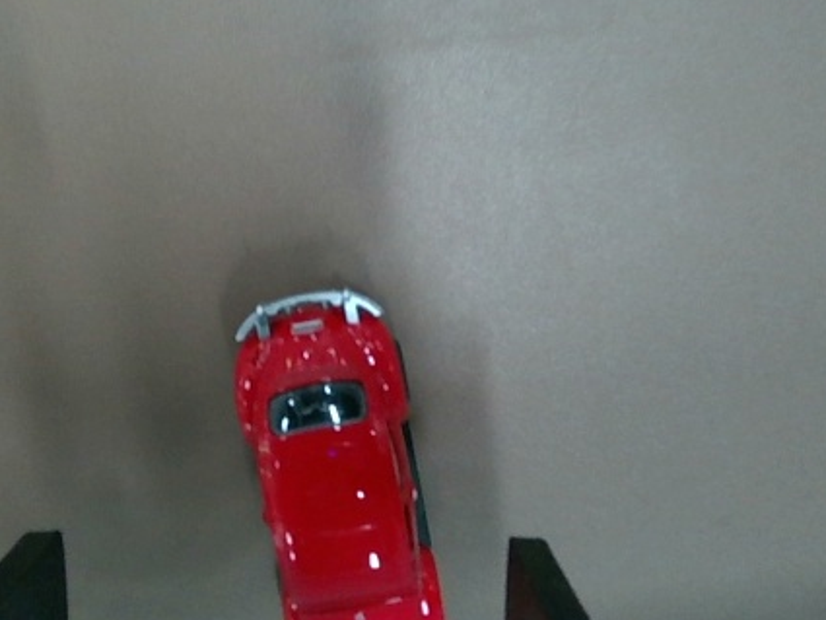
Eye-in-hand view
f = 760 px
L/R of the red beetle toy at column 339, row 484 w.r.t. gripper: right
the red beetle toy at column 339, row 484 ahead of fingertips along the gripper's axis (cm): 2
